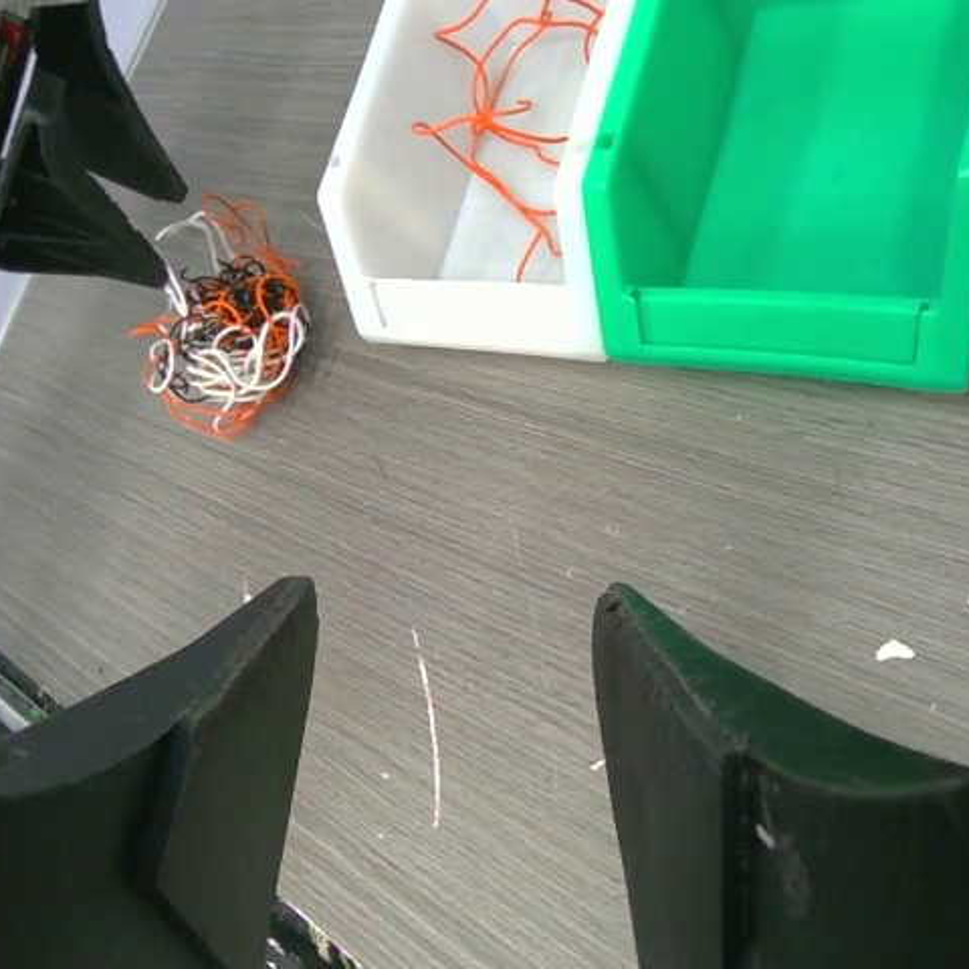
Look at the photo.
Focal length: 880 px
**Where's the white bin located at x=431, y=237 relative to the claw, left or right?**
left

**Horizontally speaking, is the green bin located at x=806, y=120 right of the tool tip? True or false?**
true

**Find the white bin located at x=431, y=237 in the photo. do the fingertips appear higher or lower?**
lower

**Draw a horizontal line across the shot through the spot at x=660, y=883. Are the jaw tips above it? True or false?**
true

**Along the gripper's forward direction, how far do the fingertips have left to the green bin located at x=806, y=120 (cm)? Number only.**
24.7

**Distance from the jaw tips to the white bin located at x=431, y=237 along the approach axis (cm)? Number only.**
26.8

